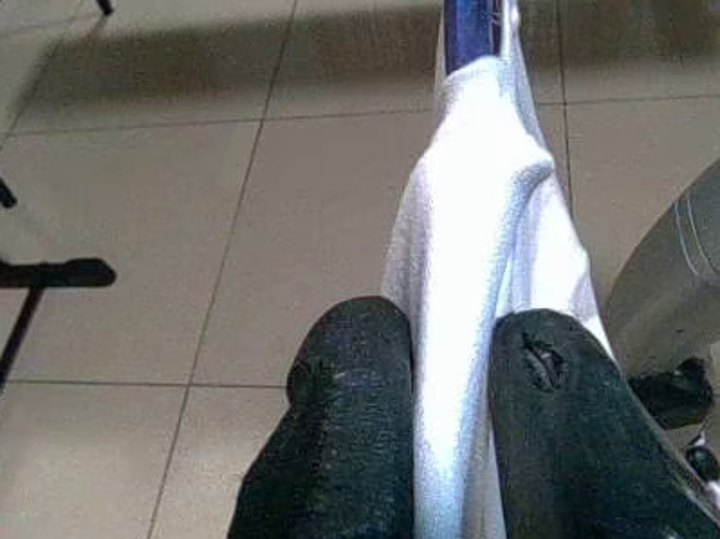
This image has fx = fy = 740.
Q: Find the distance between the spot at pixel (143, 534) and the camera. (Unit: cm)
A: 95.8 cm
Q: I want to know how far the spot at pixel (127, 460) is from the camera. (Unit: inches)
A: 40.1 in
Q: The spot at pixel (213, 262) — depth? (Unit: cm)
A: 119.1 cm
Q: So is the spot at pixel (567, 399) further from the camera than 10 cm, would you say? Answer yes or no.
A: no
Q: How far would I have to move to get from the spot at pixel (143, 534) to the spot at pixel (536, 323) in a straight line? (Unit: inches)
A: 38.8 in
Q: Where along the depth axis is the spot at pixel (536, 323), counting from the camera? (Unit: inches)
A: 3.2 in
